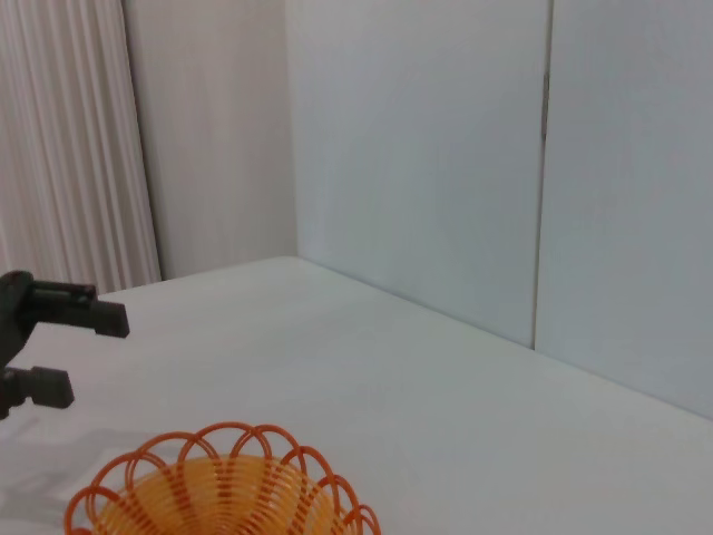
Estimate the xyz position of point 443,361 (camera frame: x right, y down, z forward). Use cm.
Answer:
(6.8, 7.9, 57.3)

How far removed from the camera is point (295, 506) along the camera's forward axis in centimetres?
34.2

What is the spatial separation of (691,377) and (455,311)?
0.242m

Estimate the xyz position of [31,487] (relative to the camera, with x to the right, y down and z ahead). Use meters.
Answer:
(-0.206, 0.135, 0.422)

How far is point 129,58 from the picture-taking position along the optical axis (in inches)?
71.37

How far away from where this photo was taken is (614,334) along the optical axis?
0.515 metres

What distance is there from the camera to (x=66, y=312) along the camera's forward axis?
39.9 centimetres

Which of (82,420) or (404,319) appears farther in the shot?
(404,319)

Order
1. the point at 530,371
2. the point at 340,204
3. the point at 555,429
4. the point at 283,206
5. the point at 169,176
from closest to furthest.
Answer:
1. the point at 555,429
2. the point at 530,371
3. the point at 340,204
4. the point at 283,206
5. the point at 169,176

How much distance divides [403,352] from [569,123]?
0.771 ft

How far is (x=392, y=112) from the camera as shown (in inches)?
27.02

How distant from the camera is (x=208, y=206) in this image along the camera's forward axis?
61.40 inches

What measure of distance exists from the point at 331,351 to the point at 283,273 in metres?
0.271

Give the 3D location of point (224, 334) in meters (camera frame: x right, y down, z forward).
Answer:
(-0.135, 0.064, 0.657)

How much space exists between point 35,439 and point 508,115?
435 millimetres

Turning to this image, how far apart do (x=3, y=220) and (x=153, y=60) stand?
61.1cm

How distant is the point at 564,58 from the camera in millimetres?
502

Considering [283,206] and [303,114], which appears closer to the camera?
[303,114]

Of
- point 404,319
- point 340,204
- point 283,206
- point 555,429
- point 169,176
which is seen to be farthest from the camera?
point 169,176

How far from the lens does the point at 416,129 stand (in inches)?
26.03

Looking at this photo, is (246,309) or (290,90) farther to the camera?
(290,90)

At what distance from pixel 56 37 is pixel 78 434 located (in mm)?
1459

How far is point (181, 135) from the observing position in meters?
1.611
